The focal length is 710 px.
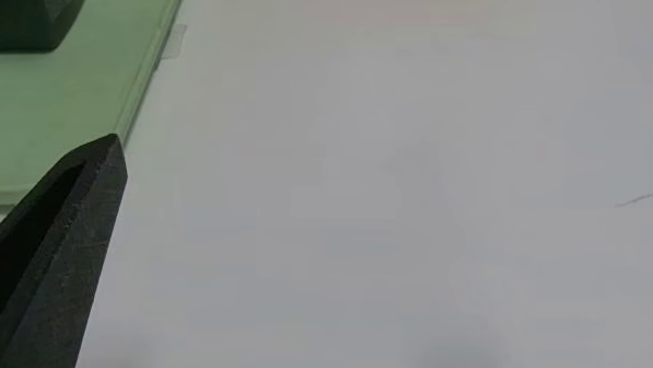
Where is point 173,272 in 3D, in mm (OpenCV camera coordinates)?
(-52, 30, 242)

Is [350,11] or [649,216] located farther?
[350,11]

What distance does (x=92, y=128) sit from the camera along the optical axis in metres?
0.296

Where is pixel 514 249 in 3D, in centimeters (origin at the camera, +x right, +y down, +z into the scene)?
(6.6, 2.3, 24.8)

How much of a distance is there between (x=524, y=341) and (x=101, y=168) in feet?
0.519

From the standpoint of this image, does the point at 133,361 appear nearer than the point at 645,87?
Yes

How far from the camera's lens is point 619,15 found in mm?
367

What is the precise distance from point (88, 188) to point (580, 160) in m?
0.229

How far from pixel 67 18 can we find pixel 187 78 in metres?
0.073

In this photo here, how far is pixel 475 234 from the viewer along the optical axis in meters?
0.254

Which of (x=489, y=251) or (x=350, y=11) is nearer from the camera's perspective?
(x=489, y=251)

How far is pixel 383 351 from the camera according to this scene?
218 mm

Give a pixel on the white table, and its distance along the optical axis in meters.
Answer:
[392,335], 0.222 meters

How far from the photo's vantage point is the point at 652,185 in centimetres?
27.2

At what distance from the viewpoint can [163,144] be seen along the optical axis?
0.963 feet

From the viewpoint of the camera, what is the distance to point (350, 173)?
27.9 cm

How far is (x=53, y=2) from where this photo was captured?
1.078 feet
